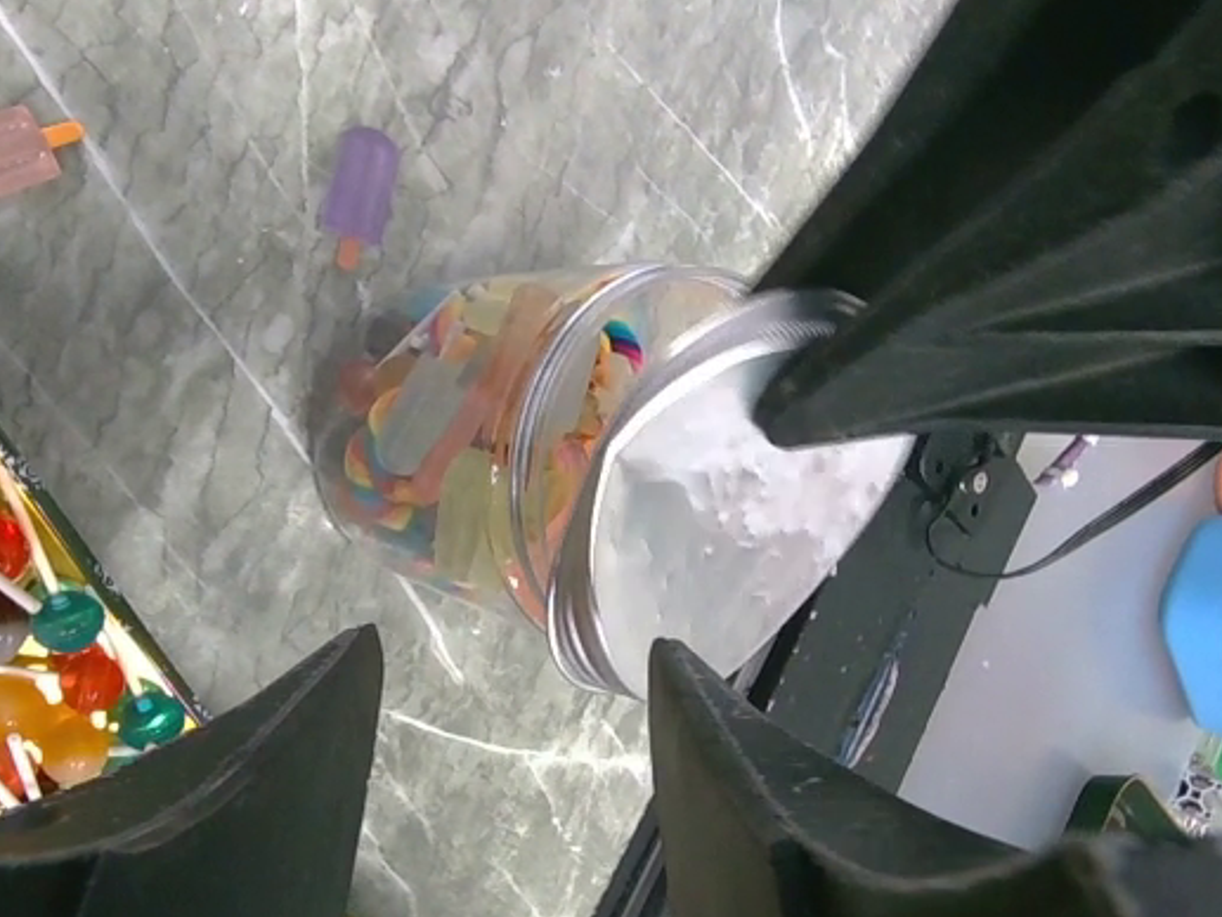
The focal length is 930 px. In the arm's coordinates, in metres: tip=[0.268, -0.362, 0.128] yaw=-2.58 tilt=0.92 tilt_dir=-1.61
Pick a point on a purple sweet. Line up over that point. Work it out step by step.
Purple sweet: pixel (355, 209)
Where the gripper would land: (266, 552)
Gap right in the picture ≈ 0.026 m
Gap up in the picture ≈ 0.088 m
Picture right, in the arm's axes = (cos(yaw), sin(yaw)) = (cos(-2.58), sin(-2.58)) = (-0.846, -0.533)
Picture up, in the arm's axes = (-sin(yaw), cos(yaw)) = (0.533, -0.846)
Move = gap right × picture right + gap up × picture up = 0.026 × (-0.846, -0.533) + 0.088 × (0.533, -0.846) = (0.025, -0.088) m
Goal = tip + move = (0.268, -0.362) + (0.025, -0.088) = (0.293, -0.450) m
Distance to move = √(0.025² + (-0.088)²) = 0.091 m
Lined up before moving (within 0.02 m)? 0.091 ≥ 0.02, so no
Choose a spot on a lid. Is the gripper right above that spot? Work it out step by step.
Lid: pixel (703, 537)
Where the gripper would land: (266, 552)
Gap right in the picture ≈ 0.041 m
Gap up in the picture ≈ 0.016 m
Picture right, in the arm's axes = (cos(yaw), sin(yaw)) = (cos(-2.58), sin(-2.58)) = (-0.846, -0.533)
Picture up, in the arm's axes = (-sin(yaw), cos(yaw)) = (0.533, -0.846)
Move = gap right × picture right + gap up × picture up = 0.041 × (-0.846, -0.533) + 0.016 × (0.533, -0.846) = (-0.026, -0.035) m
Goal = tip + move = (0.268, -0.362) + (-0.026, -0.035) = (0.242, -0.397) m
Distance to move = √((-0.026)² + (-0.035)²) = 0.044 m
Lined up (within 0.02 m)? 0.044 ≥ 0.02, so no
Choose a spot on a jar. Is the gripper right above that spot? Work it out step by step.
Jar: pixel (455, 426)
Where the gripper would land: (266, 552)
Gap right in the picture ≈ 0.017 m
Gap up in the picture ≈ 0.034 m
Picture right, in the arm's axes = (cos(yaw), sin(yaw)) = (cos(-2.58), sin(-2.58)) = (-0.846, -0.533)
Picture up, in the arm's axes = (-sin(yaw), cos(yaw)) = (0.533, -0.846)
Move = gap right × picture right + gap up × picture up = 0.017 × (-0.846, -0.533) + 0.034 × (0.533, -0.846) = (0.004, -0.038) m
Goal = tip + move = (0.268, -0.362) + (0.004, -0.038) = (0.272, -0.400) m
Distance to move = √(0.004² + (-0.038)²) = 0.038 m
Lined up (within 0.02 m)? 0.038 ≥ 0.02, so no
